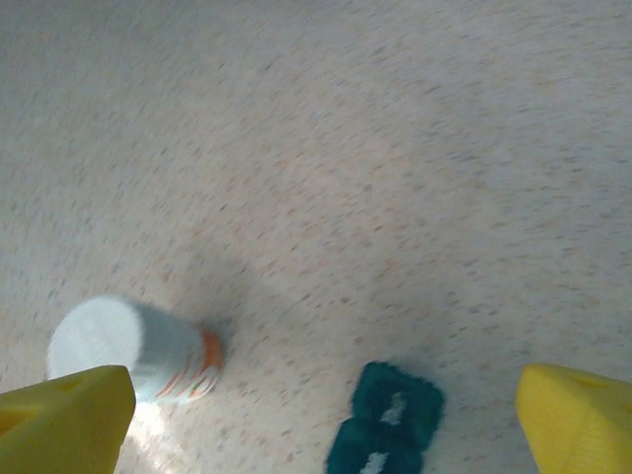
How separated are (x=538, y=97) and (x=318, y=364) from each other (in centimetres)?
22.4

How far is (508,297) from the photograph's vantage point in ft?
0.692

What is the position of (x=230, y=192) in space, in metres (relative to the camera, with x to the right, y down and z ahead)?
(-0.060, -0.034, 0.265)

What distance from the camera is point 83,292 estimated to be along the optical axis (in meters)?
0.254

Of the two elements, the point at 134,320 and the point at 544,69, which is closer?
the point at 134,320

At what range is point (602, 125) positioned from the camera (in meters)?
0.240

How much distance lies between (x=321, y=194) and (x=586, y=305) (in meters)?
0.162

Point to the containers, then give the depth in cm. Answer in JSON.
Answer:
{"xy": [387, 427], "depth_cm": 17.7}

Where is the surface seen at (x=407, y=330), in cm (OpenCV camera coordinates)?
(5.0, 4.9, 21.3)

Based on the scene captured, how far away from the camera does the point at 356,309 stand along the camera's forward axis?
0.222 metres

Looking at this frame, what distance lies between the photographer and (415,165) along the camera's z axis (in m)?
0.251

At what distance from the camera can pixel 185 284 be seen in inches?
9.63

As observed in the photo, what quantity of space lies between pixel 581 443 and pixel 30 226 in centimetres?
33.9

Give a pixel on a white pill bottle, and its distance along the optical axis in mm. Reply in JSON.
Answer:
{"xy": [136, 350], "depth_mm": 147}

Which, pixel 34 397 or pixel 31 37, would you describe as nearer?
pixel 34 397

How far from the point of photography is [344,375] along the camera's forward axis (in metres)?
0.210

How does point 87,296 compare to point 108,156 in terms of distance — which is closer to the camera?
point 87,296

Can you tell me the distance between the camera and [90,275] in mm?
259

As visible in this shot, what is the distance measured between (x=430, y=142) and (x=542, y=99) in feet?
0.263
